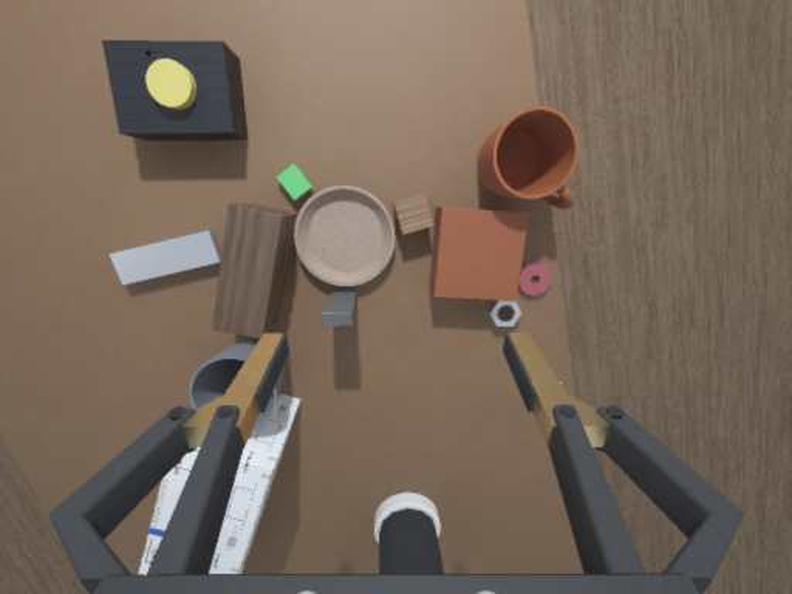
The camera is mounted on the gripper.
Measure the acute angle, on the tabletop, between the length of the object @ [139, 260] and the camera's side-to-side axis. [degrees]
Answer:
13
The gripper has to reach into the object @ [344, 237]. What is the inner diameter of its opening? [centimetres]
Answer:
10.1
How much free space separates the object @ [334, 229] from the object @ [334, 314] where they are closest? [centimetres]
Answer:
0.9
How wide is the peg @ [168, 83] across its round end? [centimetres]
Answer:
3.8
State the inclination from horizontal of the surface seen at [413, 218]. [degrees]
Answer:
0
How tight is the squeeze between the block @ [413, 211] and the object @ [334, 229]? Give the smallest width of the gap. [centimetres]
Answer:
0.7
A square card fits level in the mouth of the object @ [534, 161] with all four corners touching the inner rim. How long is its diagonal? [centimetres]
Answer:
7.2
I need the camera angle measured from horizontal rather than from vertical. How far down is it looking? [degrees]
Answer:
75
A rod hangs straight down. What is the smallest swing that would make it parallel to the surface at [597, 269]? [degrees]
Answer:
90
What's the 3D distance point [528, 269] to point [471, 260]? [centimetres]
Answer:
8.6
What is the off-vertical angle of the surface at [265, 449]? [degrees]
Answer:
0
